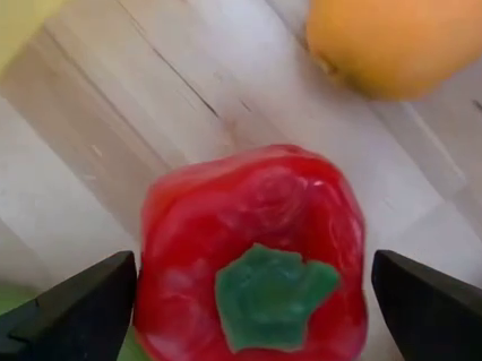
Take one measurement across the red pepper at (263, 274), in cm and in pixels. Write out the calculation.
Physical span: about 5.8 cm
Endpoints: (139, 278), (362, 272)
Apparent span = sqrt((362 - 139)^2 + (278 - 272)^2) = 223 px
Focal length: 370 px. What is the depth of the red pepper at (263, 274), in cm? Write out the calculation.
Distance from the camera = focal length * physical span / apparent span = 370 * 5.8 / 223 = 9.6 cm
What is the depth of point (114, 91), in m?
0.16
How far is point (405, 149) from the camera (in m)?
0.16
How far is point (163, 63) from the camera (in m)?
0.15
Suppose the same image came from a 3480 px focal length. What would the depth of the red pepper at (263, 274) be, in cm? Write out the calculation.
Distance from the camera = focal length * physical span / apparent span = 3480 * 5.8 / 223 = 90.5 cm
